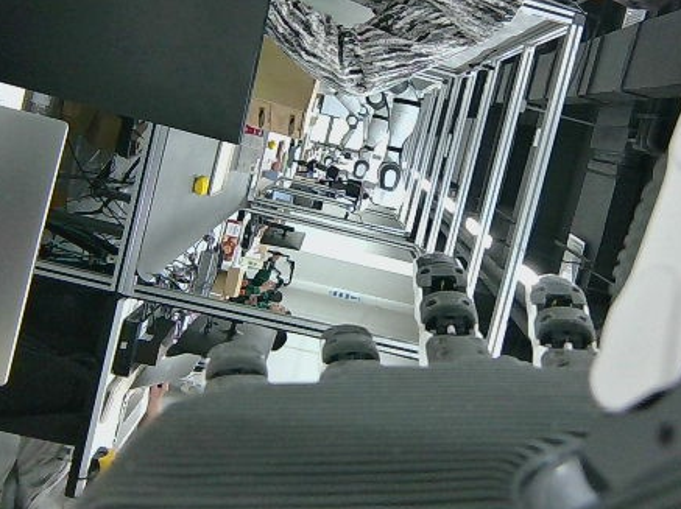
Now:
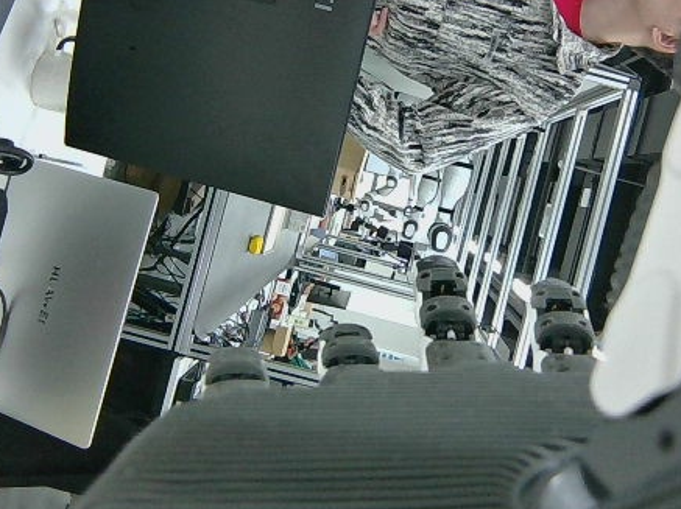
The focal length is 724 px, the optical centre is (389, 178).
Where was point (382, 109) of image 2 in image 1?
[321, 34]
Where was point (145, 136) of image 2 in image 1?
[47, 60]
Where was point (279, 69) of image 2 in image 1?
out of view
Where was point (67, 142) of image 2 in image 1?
out of view
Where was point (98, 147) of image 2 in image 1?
out of view
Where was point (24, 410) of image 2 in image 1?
out of view
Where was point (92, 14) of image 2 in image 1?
out of view
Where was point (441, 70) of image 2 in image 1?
out of view
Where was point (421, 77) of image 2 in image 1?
out of view
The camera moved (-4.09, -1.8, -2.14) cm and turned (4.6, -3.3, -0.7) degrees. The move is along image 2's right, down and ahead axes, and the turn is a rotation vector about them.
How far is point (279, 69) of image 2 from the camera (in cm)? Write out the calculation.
In image 1: out of view, so can't triangulate
Depth ≈ 75.7 cm
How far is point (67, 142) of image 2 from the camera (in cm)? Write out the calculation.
In image 1: out of view, so can't triangulate
Depth ≈ 82.3 cm
